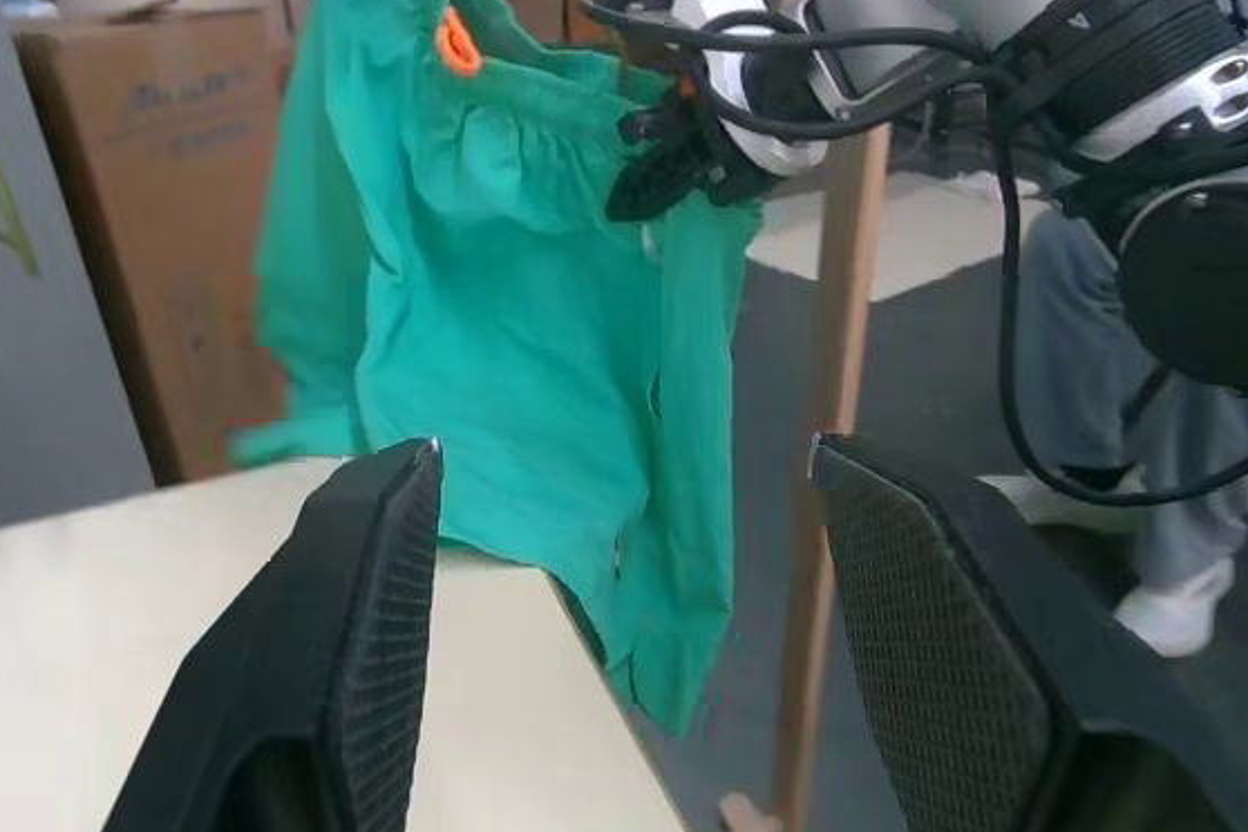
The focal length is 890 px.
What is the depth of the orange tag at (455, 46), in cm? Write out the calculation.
Actual size: about 3.0 cm
Edge pixels: (442, 20), (469, 74)
Size in pixels = sqrt((469 - 442)^2 + (74 - 20)^2) = 60 px
Distance from the camera = focal length * actual size / size in pixels = 890 * 3.0 / 60 = 44.5 cm
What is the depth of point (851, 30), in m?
0.315
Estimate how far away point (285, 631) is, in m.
0.067
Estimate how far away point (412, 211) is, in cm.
48.0
